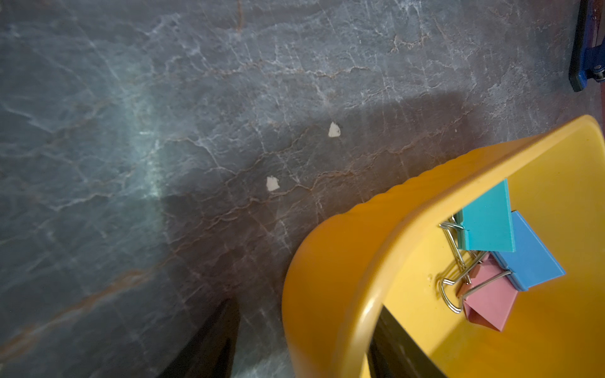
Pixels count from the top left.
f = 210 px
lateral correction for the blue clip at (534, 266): Right.
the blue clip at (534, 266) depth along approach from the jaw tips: 6.2 centimeters.
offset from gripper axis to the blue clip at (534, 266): Right by 18.9 centimeters and down by 4.3 centimeters.
